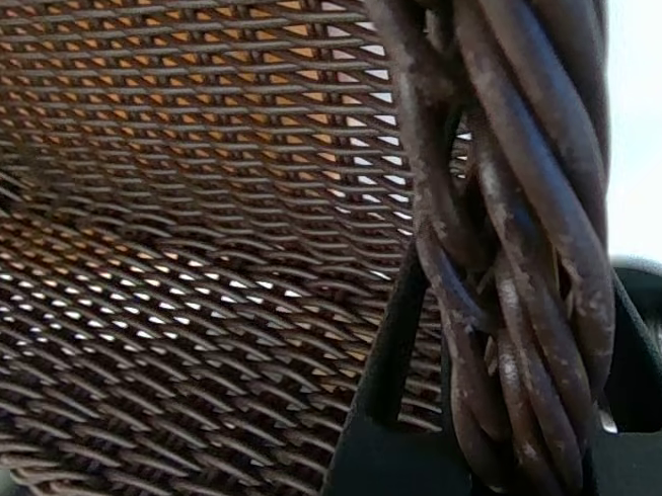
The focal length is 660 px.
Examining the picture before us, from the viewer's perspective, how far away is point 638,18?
12.56 inches

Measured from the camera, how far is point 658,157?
1.094 ft

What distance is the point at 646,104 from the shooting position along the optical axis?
0.330 meters

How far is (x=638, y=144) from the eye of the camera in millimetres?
337
